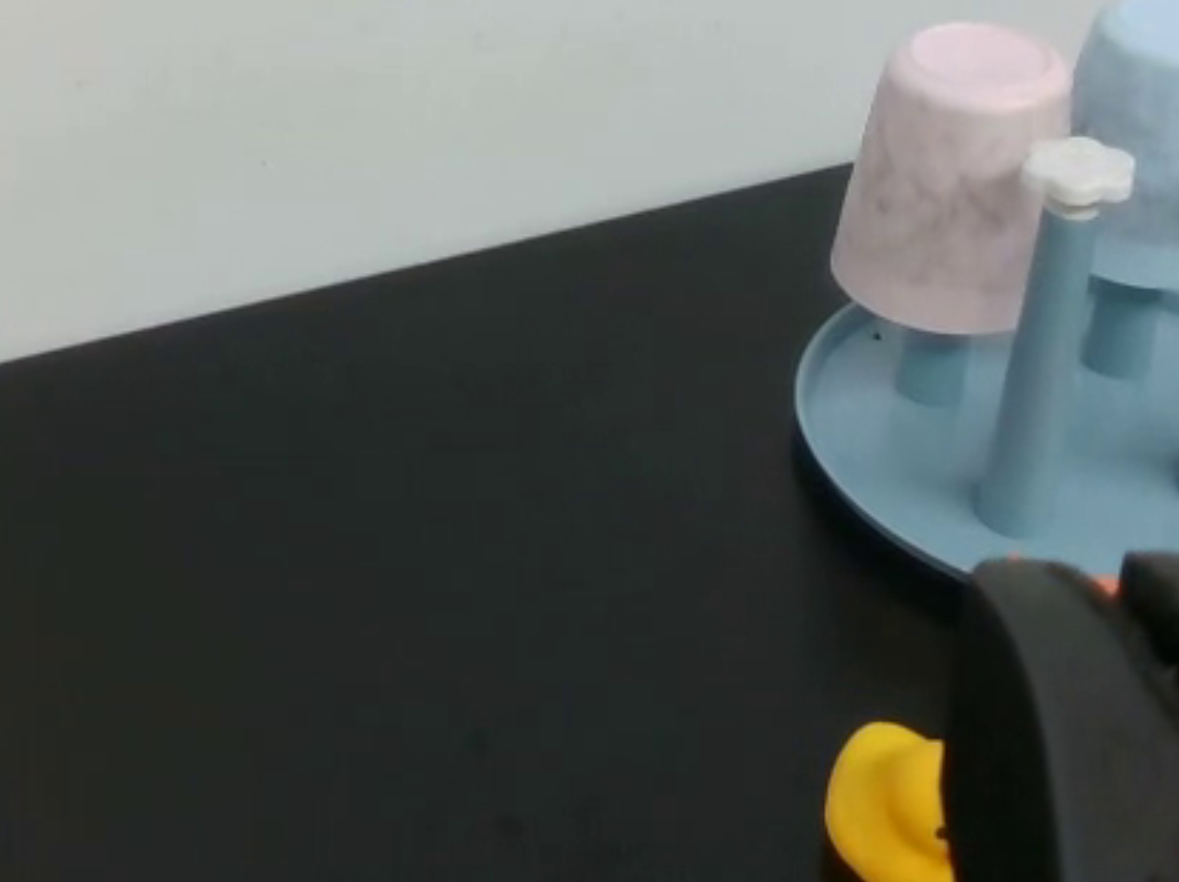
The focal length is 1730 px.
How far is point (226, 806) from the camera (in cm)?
49.5
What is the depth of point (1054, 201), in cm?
52.3
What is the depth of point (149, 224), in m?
0.682
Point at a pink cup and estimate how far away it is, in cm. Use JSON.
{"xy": [934, 226], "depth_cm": 57.1}
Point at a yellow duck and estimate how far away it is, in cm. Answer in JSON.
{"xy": [886, 817], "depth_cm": 46.9}
